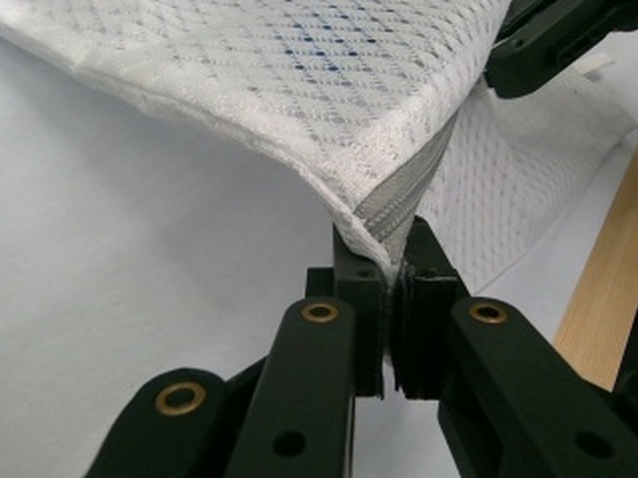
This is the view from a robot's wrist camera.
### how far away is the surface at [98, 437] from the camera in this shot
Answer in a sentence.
The surface at [98, 437] sits about 123 mm away.

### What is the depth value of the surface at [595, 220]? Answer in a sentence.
I'd estimate 228 mm.

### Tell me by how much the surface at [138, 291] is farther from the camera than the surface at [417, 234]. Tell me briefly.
Looks like 41 mm.

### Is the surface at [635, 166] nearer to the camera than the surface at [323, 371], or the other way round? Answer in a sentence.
The surface at [323, 371] sits closer.

